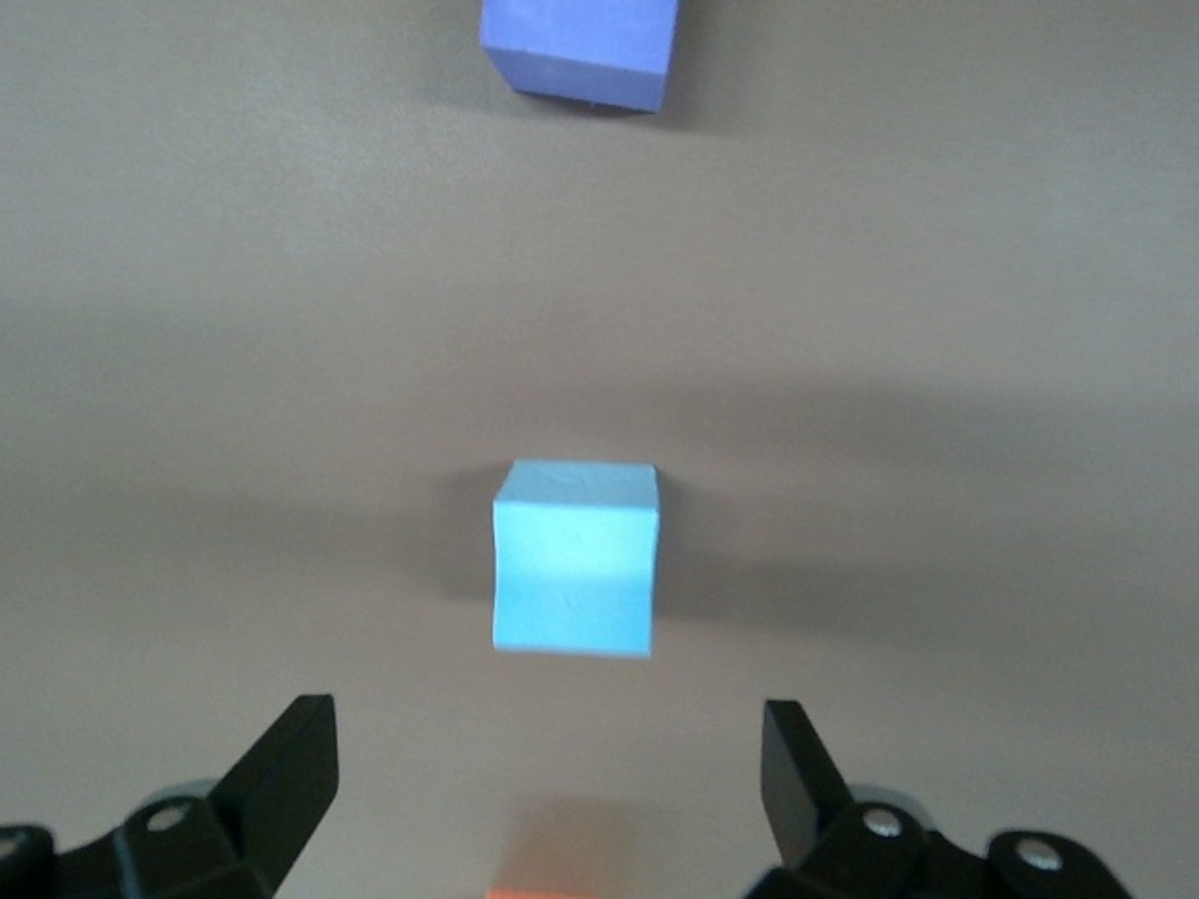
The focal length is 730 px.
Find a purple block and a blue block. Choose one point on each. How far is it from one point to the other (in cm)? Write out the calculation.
Purple block: pixel (577, 49), depth ≈ 22.8 cm
Blue block: pixel (576, 555), depth ≈ 27.1 cm
Difference across the image ≈ 16.6 cm
Depth difference = 27.1 - 22.8 = 4.3 cm
Straight-line distance = √(difference across the image² + depth difference²) = √(16.6² + 4.3²) = 17.1 cm
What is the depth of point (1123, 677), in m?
0.344
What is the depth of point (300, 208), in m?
0.298
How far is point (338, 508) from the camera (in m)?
0.331
